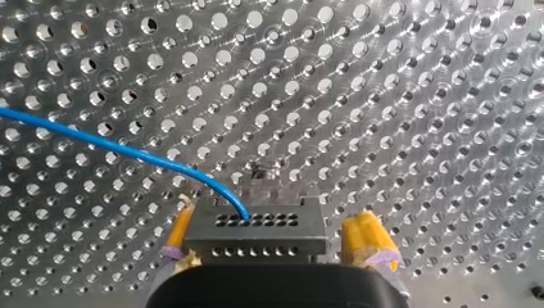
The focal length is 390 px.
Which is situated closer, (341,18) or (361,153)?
(341,18)

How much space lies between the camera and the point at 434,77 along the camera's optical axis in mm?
234

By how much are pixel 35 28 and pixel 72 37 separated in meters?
0.021

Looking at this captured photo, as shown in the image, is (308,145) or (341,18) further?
(308,145)

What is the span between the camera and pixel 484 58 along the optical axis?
9.02 inches

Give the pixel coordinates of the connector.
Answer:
[257,241]

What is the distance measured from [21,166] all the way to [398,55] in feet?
0.828

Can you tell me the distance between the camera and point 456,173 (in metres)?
0.263

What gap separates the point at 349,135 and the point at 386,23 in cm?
7.0

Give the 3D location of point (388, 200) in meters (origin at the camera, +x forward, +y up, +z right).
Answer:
(0.271, -0.025, 0.080)

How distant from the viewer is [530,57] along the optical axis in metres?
0.229

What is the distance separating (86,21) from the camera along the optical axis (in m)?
0.220

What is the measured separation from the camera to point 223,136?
25.0 centimetres

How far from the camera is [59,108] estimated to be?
0.792 ft

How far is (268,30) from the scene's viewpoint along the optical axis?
0.728 feet

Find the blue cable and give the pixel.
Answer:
(96, 139)

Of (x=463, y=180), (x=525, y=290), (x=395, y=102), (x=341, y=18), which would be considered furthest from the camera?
(x=525, y=290)

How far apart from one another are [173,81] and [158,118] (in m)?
0.026

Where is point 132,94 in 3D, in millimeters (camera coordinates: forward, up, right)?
(240, 44, -87)
